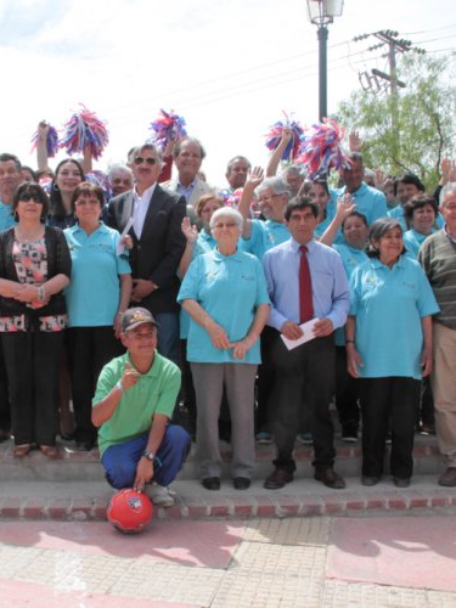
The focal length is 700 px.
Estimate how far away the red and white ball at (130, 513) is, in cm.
430.9
